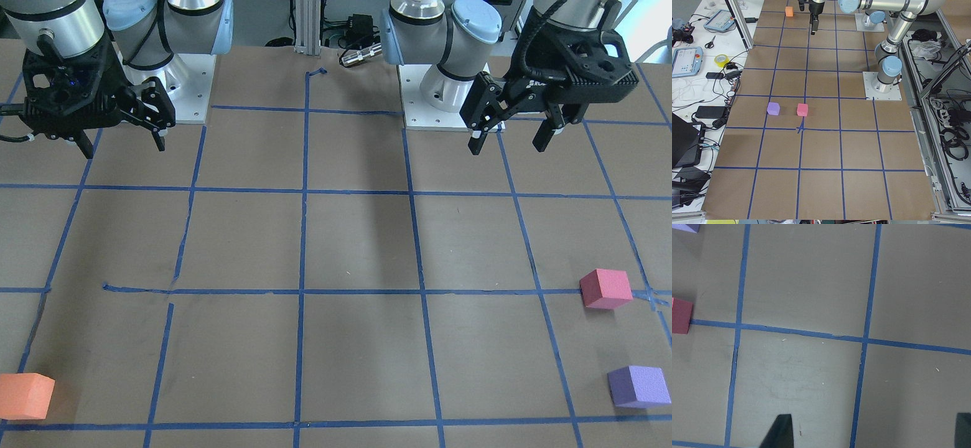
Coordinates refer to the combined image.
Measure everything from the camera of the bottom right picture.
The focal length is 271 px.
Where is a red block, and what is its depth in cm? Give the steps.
Location: (677, 315)
Edges: (676, 333), (678, 299)
Apparent size = √((678 - 676)² + (333 - 299)²) = 34 px
Actual size ≈ 6.0 cm
Distance = focal length · actual size / apparent size = 271 · 6.0 / 34 = 47.8 cm
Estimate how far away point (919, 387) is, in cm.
52.9
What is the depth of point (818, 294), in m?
0.509
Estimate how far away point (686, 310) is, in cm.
48.7
